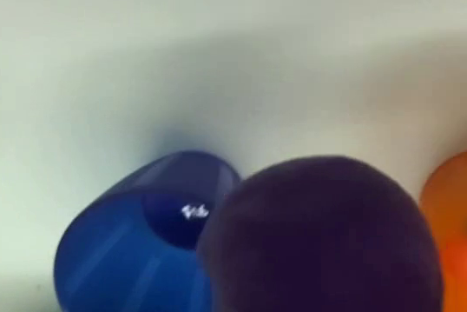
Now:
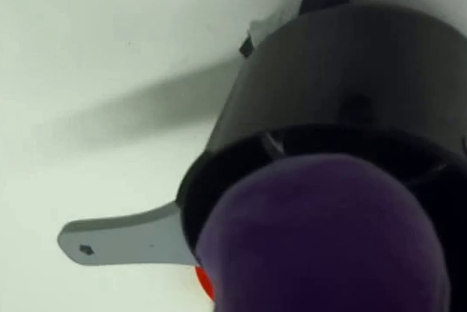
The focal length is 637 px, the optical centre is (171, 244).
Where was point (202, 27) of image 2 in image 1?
out of view
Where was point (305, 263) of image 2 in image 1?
moved
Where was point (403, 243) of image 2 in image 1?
moved
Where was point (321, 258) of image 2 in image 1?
moved
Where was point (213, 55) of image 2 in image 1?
out of view
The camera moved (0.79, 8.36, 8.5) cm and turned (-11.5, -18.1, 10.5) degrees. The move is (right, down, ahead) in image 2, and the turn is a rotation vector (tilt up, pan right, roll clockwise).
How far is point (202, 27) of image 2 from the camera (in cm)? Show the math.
Match in image 1: out of view, so can't triangulate
Depth ≈ 28.3 cm
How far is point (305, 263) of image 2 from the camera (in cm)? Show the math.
Match in image 1: it moved, so can't triangulate
Depth ≈ 13.0 cm
